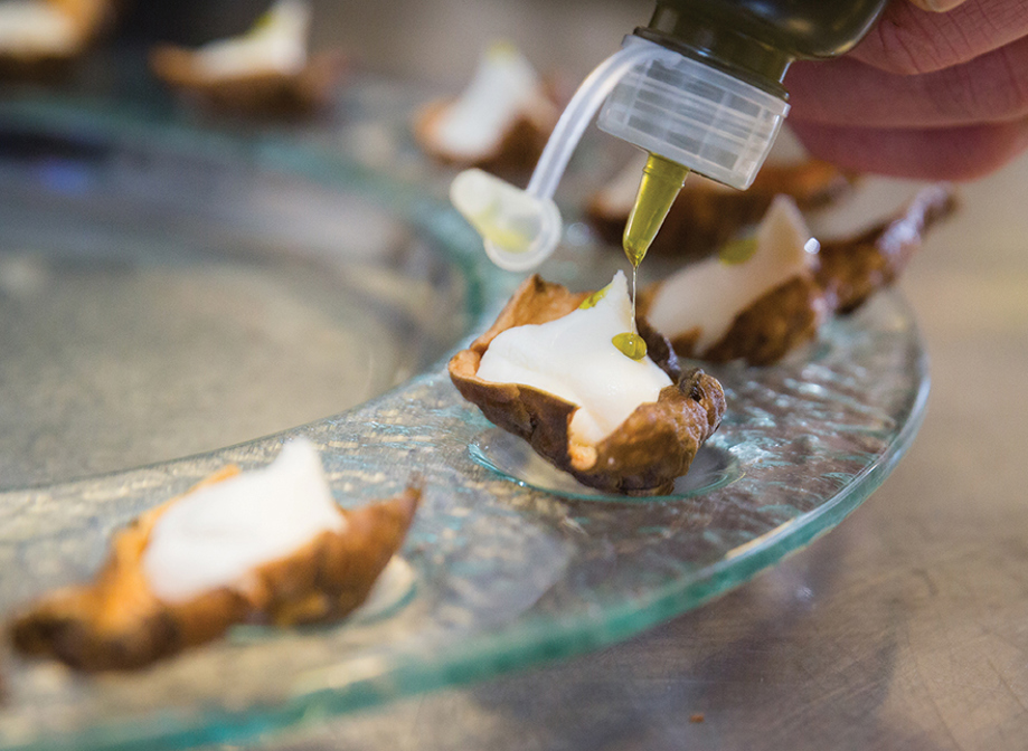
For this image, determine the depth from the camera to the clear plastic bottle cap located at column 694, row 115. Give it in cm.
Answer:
Close to 25.7 centimeters.
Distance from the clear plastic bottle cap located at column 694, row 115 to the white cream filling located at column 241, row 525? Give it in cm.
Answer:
Looks like 10.8 centimeters.
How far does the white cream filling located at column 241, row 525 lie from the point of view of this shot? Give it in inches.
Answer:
Around 8.7 inches.
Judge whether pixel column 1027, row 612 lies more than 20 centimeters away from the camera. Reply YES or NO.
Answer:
YES.
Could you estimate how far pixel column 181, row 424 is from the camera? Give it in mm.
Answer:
341 millimeters from the camera.
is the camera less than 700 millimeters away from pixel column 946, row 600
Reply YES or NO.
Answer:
YES.
